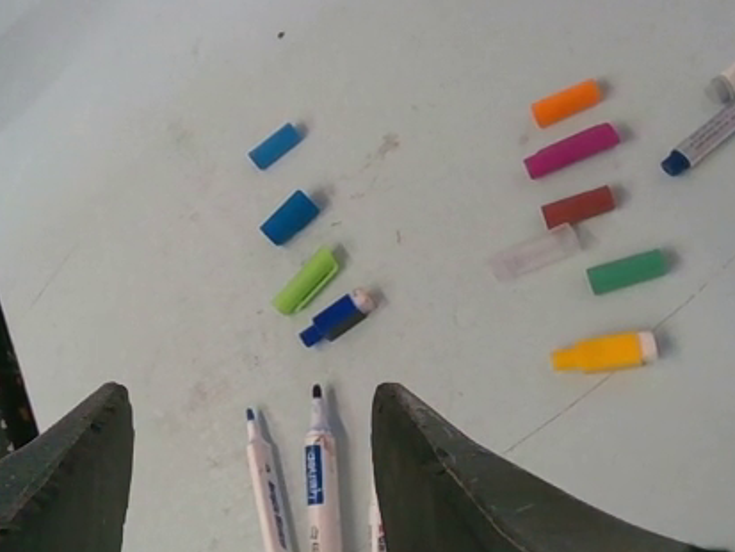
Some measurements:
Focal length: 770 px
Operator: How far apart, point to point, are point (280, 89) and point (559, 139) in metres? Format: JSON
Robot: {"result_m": 0.170}
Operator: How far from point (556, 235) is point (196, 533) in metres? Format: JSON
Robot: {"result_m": 0.228}
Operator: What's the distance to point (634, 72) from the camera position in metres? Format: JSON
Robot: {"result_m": 0.391}
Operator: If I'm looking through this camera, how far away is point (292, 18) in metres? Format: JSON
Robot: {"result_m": 0.484}
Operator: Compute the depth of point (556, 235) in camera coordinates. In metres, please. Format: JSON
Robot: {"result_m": 0.368}
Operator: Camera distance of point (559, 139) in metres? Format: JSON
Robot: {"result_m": 0.392}
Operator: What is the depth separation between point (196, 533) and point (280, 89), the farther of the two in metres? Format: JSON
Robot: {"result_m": 0.088}
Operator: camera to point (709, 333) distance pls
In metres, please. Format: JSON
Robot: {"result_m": 0.336}
